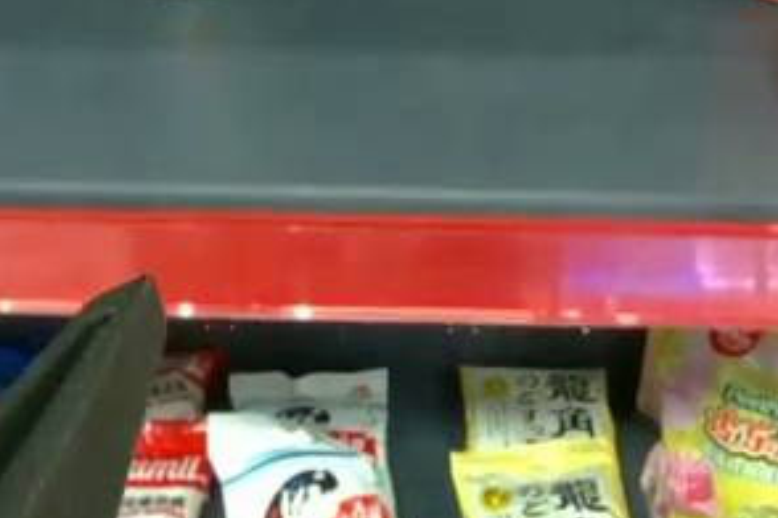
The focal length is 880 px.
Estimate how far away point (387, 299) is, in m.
0.322
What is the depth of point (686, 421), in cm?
61.7
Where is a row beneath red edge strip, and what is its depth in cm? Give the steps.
Pixel: (379, 268)
Edge pixels: (440, 320), (442, 217)
Span in pixels = sqrt((442 - 440)^2 + (320 - 217)^2) = 103 px
True span: about 3.8 cm
Distance = focal length * true span / span in pixels = 880 * 3.8 / 103 = 32.5 cm
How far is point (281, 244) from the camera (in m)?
0.316
